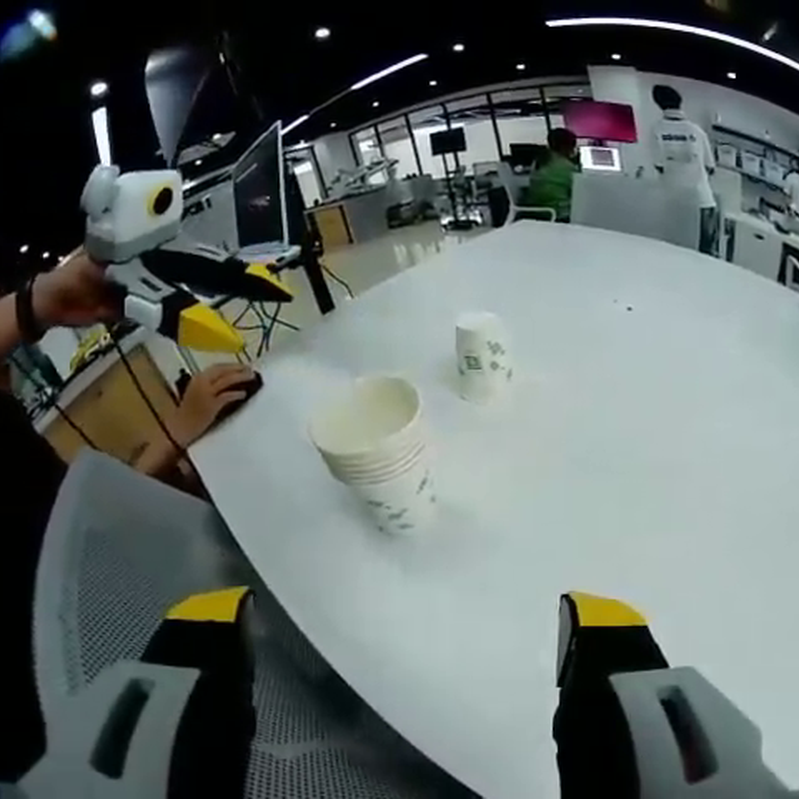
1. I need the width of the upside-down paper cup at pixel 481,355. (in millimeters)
53 millimeters
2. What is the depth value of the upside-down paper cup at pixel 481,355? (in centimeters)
33.4 centimeters
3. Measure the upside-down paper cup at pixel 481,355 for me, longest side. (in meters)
0.094 meters
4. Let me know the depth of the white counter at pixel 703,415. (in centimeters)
27.6 centimeters
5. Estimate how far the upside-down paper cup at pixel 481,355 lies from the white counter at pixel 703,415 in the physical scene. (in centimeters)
26.1 centimeters
